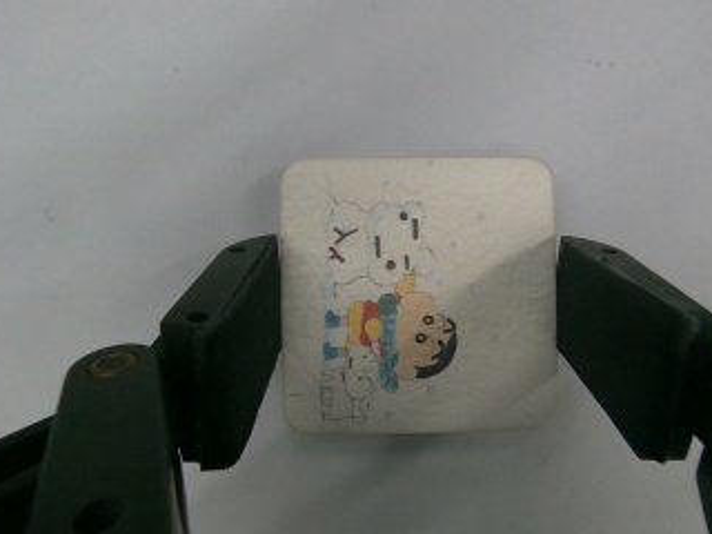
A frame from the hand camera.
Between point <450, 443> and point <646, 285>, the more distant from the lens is point <450, 443>.
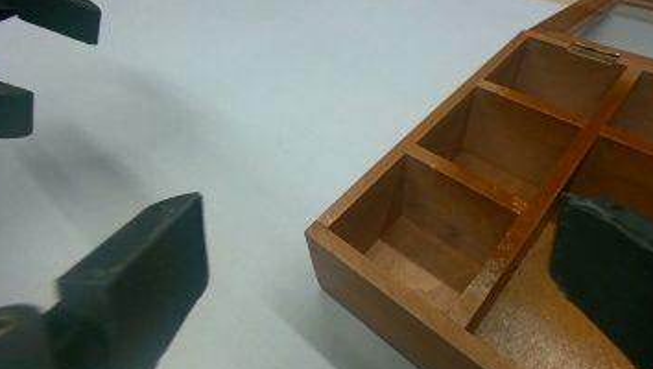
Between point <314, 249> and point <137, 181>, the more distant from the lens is point <137, 181>.
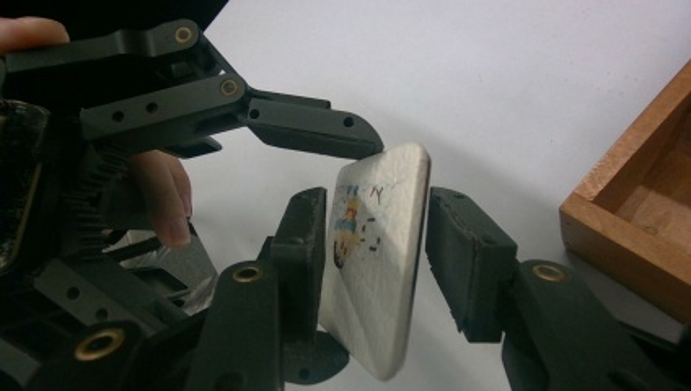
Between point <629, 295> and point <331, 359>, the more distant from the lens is point <629, 295>.
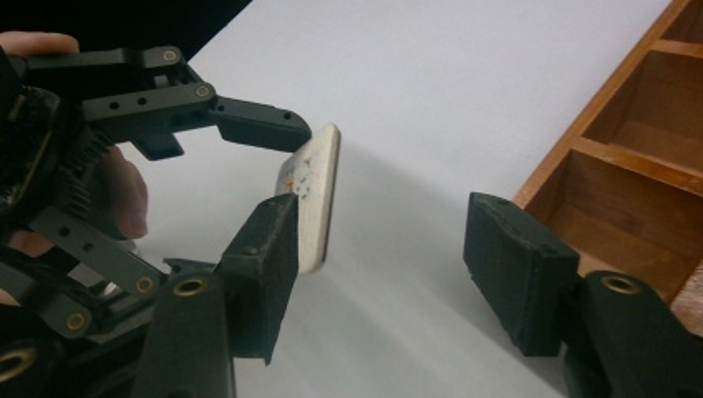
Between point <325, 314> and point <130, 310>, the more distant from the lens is point <325, 314>.
